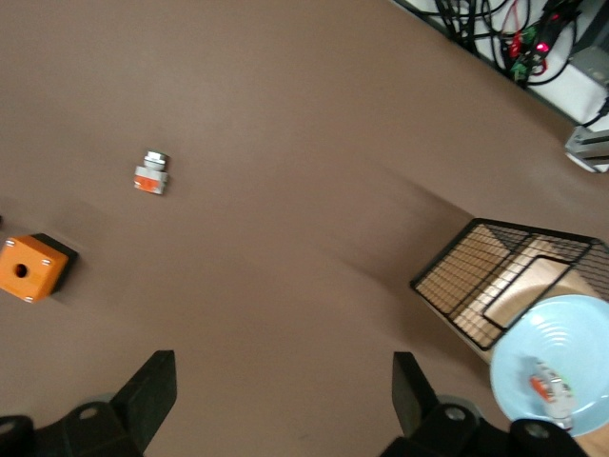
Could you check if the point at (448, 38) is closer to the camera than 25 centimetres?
No.
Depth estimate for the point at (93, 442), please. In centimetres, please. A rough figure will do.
About 9 centimetres.
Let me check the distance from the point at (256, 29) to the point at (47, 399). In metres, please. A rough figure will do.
About 0.71 metres.
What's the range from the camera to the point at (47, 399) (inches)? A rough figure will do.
About 25 inches.
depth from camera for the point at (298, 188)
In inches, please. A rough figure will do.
About 23 inches.
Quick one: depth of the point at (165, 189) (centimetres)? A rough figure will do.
About 59 centimetres.
